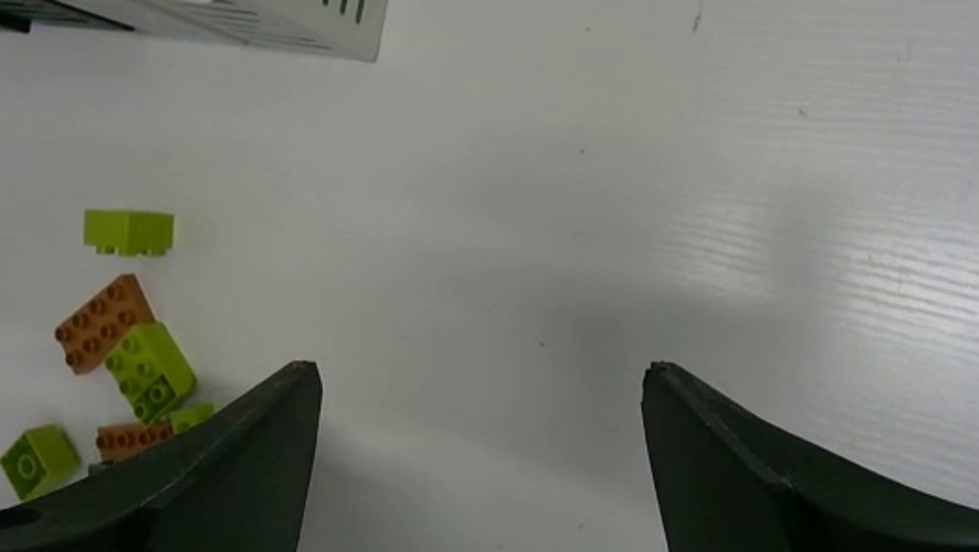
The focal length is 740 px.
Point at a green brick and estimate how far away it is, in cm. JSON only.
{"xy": [40, 462], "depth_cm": 42.4}
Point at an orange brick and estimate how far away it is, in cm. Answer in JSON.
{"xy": [90, 335], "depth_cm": 41.9}
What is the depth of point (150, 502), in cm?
7.9
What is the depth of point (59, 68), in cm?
43.8
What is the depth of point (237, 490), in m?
0.100
